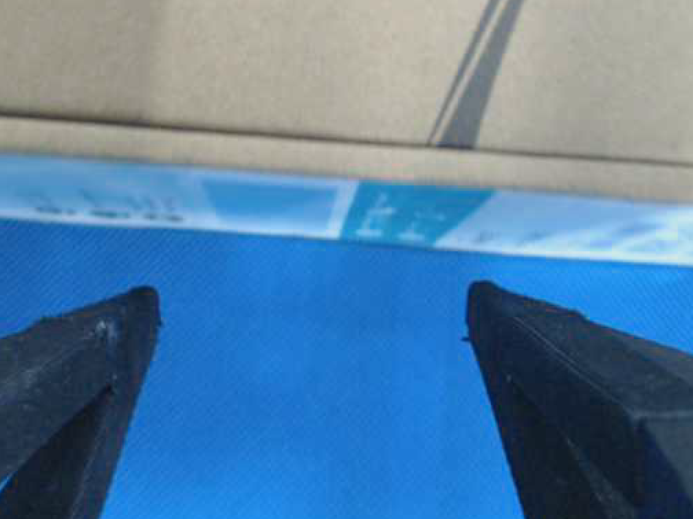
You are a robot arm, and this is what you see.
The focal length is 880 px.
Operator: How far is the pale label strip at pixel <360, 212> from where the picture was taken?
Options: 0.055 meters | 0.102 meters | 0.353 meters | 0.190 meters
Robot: 0.190 meters
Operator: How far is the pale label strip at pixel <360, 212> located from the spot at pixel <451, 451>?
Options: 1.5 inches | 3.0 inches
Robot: 3.0 inches
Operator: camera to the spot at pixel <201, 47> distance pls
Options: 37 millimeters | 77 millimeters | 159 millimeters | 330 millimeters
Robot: 159 millimeters
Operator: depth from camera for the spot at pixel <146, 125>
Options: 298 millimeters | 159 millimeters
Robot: 159 millimeters
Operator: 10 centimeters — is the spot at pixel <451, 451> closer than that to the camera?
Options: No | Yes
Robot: No
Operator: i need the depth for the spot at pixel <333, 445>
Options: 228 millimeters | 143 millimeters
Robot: 228 millimeters
